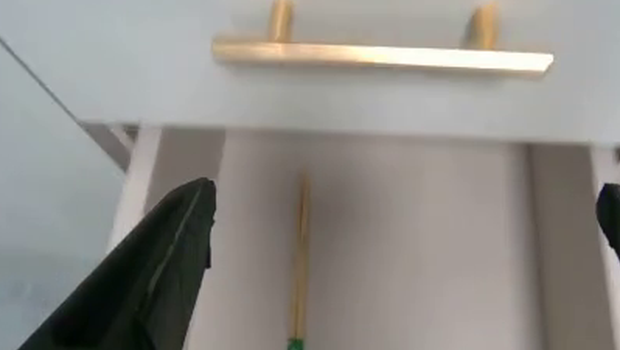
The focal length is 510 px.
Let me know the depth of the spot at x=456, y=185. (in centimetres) 49.1 centimetres
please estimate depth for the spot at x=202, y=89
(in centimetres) 31.8 centimetres
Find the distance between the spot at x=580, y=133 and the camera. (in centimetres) 33.6 centimetres
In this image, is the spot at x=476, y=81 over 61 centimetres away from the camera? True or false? false
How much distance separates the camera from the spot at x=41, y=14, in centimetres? 27.4 centimetres
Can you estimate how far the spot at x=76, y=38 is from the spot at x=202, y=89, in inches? 2.7 inches
